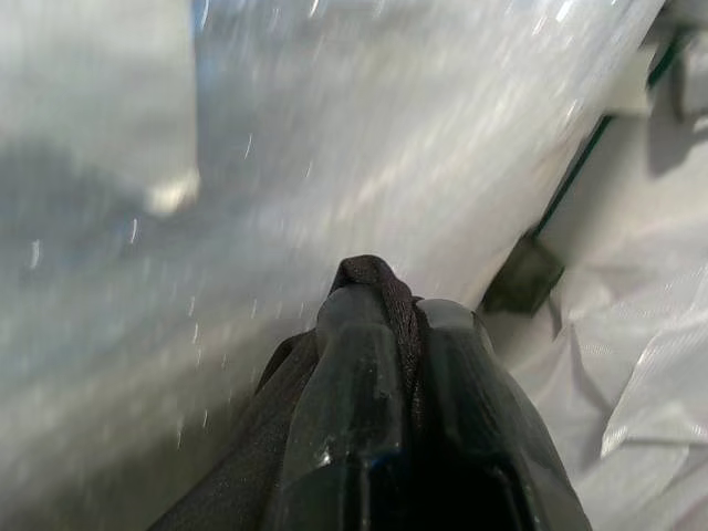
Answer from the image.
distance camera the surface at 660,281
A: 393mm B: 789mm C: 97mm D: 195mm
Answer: A
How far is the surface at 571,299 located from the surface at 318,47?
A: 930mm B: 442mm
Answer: B
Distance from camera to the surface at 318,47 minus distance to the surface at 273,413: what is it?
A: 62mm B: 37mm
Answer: B
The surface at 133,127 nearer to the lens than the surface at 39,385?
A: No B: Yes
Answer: B
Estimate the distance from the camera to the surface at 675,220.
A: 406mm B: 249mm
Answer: A
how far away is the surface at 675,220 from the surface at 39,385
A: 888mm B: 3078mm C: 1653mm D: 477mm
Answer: D
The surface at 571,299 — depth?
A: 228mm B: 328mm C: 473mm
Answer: C
